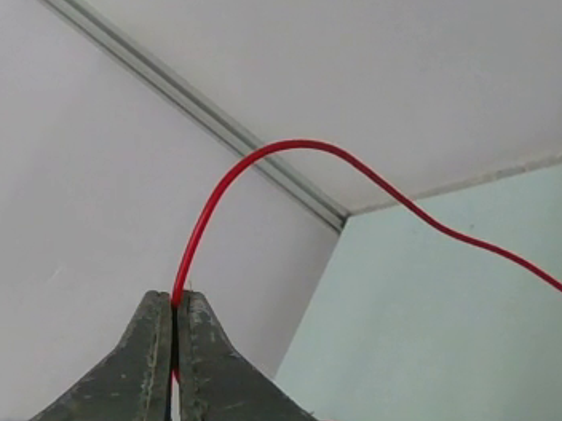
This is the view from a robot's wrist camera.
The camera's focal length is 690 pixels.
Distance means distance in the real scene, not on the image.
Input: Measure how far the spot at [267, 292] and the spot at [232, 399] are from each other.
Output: approx 38.4 inches
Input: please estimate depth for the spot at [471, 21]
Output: The depth is 28.3 inches.
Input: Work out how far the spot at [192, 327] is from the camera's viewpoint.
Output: Roughly 4.6 inches from the viewpoint.
